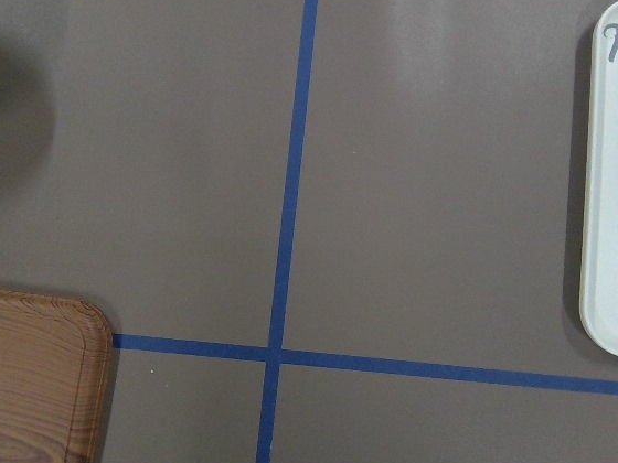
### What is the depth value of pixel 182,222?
Looks like 37.1 centimeters.

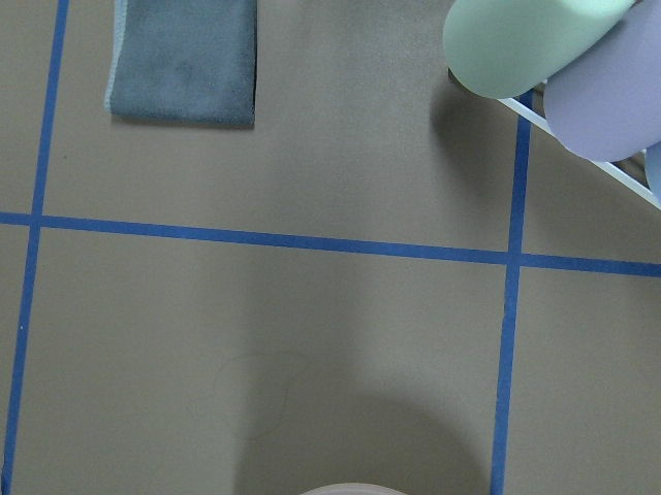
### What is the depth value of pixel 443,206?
Looks like 37.4 centimeters.

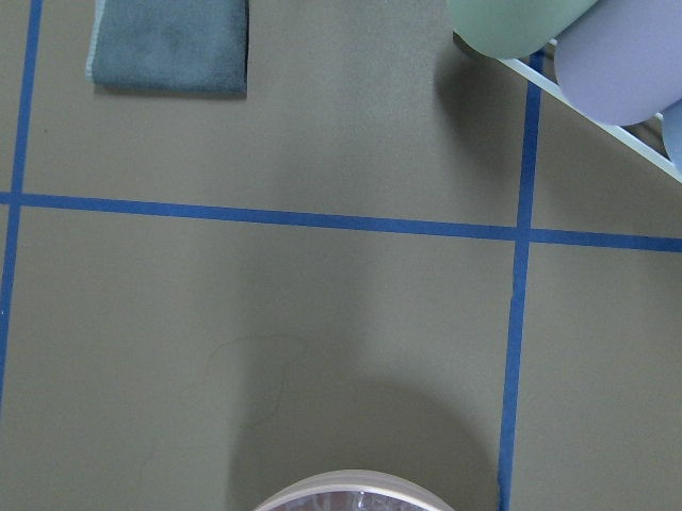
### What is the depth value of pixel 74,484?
Looks like 38.5 centimeters.

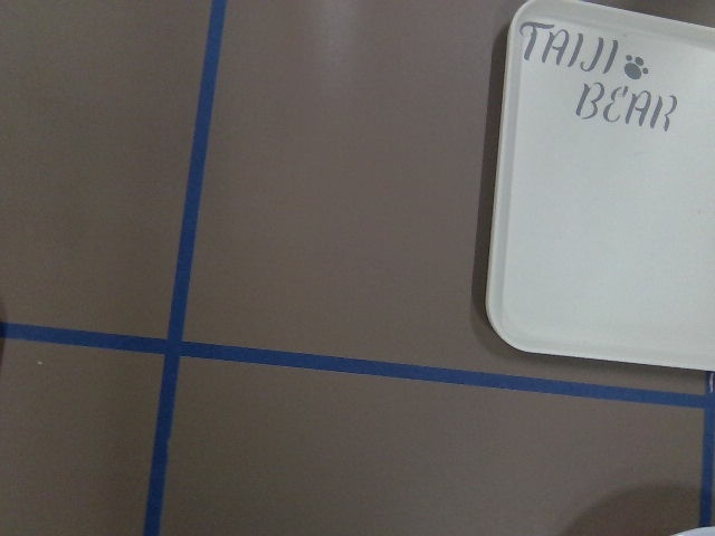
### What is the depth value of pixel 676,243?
Looks like 39.9 centimeters.

